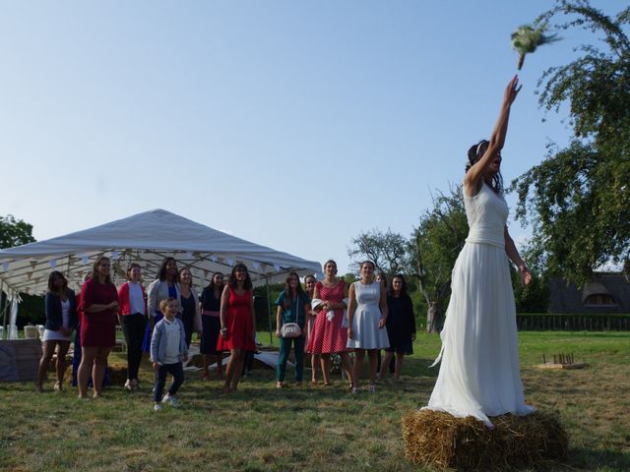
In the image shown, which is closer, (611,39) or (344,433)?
(344,433)

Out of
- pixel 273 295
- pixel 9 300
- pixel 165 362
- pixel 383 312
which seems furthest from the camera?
pixel 273 295

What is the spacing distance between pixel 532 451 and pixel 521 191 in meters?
17.9

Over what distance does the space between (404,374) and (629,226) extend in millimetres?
9473

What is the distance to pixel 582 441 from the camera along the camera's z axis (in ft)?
18.8

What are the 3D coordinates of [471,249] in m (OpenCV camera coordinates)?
(1.13, 0.10, 4.96)

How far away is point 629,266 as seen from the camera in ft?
67.3

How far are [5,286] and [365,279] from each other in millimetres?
11594

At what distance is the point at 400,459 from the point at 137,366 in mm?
5864

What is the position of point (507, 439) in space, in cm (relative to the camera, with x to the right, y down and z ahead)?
(128, 135, 454)

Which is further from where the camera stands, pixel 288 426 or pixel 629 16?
pixel 629 16

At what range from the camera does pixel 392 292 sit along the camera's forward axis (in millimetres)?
11430

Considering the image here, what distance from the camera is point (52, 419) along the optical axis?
23.1 ft

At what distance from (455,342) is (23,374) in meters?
8.24

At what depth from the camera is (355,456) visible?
515 centimetres

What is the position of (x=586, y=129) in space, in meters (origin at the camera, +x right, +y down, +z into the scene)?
(7.50, -2.95, 18.86)

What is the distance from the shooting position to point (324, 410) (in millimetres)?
7547

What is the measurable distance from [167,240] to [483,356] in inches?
345

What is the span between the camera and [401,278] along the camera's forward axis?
1128 cm

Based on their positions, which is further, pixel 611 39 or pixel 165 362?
pixel 611 39

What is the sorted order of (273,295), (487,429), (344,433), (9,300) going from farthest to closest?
(273,295)
(9,300)
(344,433)
(487,429)

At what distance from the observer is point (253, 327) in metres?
9.28

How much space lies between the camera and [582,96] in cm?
1838
